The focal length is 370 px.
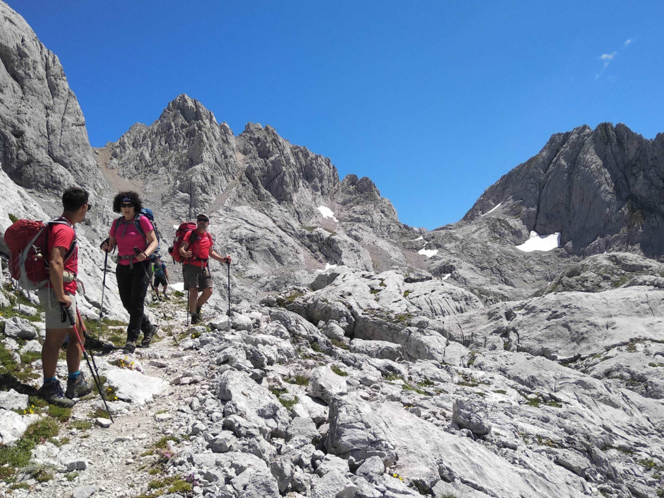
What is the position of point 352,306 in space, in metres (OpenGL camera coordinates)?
(1.85, -5.18, -33.06)

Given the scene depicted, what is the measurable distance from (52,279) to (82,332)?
6.42 ft

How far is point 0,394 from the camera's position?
19.1 feet

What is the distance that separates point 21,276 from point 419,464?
7957mm

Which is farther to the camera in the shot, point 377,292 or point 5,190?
point 377,292

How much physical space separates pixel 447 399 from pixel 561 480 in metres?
3.54

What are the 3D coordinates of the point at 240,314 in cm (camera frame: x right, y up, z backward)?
(-386, -274, -1541)

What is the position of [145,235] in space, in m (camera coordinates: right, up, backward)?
(-4.96, 0.35, -9.74)

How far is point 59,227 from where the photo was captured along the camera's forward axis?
21.1ft

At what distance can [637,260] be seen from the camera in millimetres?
55812

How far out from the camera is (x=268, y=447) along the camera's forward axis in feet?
19.7

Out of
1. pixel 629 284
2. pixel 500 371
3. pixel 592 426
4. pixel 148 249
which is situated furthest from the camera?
pixel 629 284

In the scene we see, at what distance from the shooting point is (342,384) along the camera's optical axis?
9.76 metres

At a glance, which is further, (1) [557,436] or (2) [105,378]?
(1) [557,436]

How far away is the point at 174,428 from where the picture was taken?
20.5 feet

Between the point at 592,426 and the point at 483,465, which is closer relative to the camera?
the point at 483,465

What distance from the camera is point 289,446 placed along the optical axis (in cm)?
647

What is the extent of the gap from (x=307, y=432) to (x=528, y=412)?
9.78 meters

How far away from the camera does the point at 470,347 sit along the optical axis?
27.7 metres

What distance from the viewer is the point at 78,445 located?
5.56m

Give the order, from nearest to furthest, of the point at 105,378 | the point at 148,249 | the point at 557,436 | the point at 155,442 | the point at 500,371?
the point at 155,442, the point at 105,378, the point at 148,249, the point at 557,436, the point at 500,371

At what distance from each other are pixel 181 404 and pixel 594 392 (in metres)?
18.3

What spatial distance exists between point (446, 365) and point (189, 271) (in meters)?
13.3
